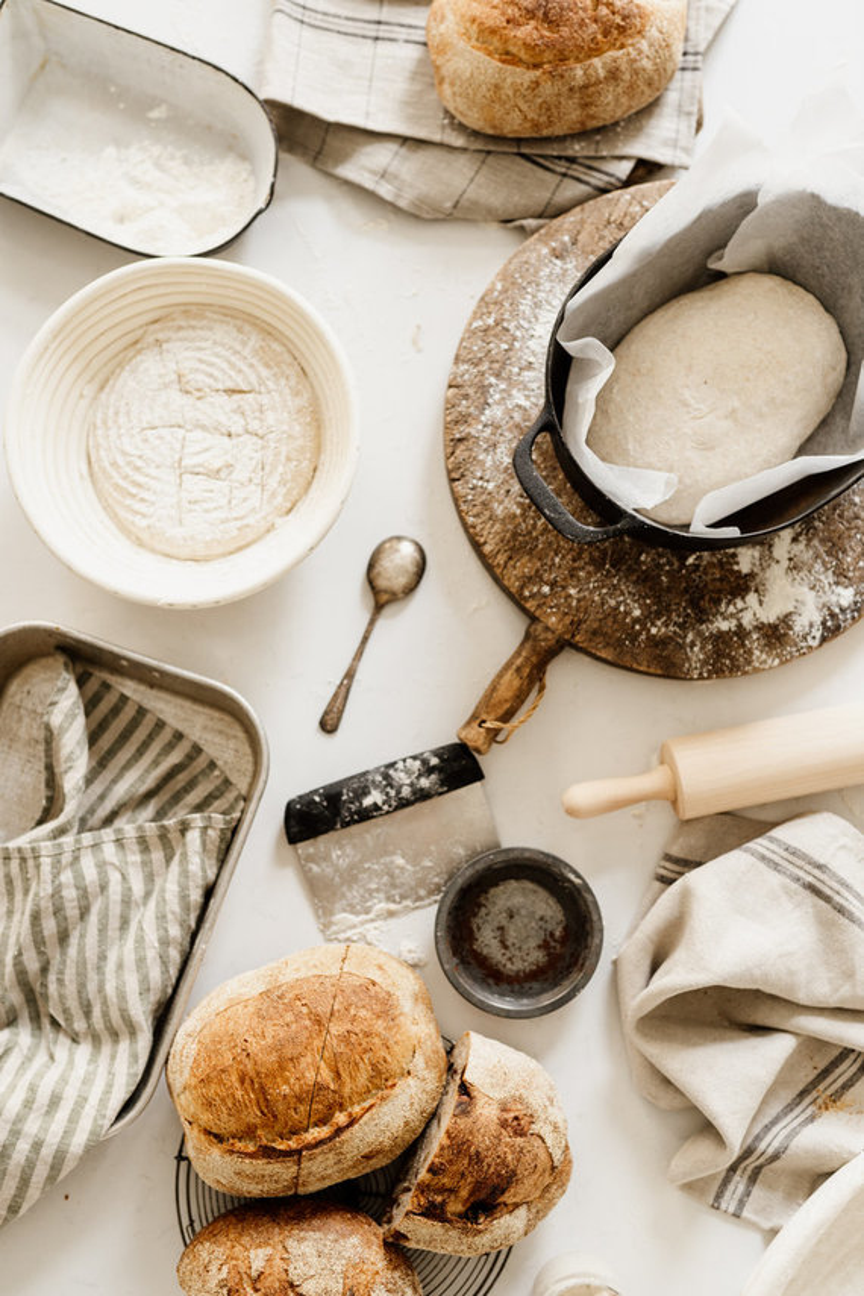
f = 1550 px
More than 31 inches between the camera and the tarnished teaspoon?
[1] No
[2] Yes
2
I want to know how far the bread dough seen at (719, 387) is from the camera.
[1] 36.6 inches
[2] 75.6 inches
1
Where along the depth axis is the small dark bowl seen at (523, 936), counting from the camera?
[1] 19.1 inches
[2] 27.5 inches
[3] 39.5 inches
3
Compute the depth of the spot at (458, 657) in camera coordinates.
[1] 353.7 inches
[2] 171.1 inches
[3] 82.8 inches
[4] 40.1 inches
4
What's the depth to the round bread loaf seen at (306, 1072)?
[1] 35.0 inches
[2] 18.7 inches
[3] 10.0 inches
1
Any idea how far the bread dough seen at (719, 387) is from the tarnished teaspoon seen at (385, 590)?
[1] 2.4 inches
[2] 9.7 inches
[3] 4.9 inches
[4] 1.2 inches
2
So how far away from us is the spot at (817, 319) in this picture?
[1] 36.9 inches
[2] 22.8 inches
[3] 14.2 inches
1
